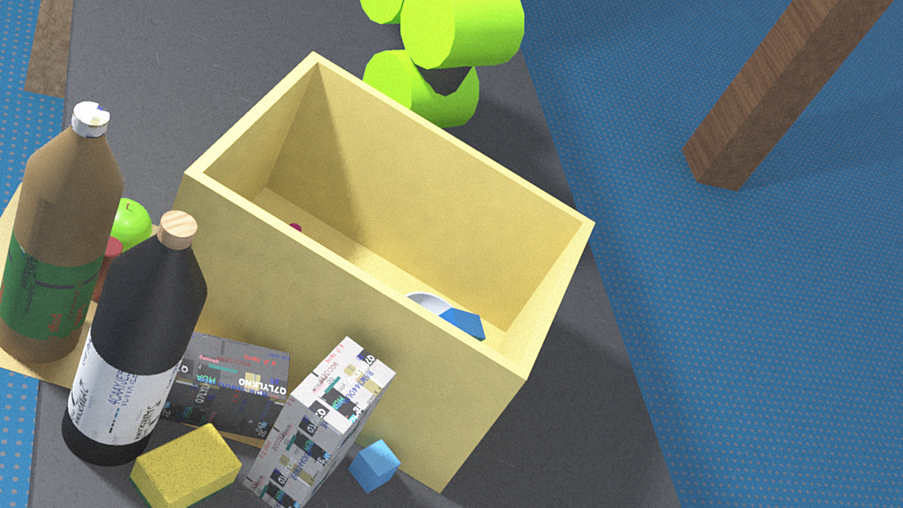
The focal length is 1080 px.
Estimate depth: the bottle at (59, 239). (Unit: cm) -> 99.9 cm.
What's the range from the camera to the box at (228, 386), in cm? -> 110.8 cm.
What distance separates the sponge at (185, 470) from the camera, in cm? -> 106.6 cm.
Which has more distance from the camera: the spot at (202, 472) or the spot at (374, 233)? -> The spot at (374, 233).
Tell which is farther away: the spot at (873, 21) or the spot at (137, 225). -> The spot at (873, 21).
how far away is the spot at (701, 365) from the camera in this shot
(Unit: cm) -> 307.8 cm.
